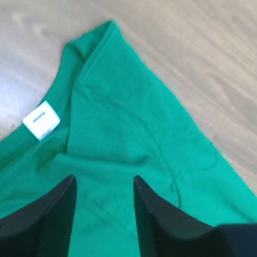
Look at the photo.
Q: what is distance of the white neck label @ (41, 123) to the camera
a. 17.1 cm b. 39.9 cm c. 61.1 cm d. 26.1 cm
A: d.
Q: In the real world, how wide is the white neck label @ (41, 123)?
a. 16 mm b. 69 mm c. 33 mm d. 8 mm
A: c.
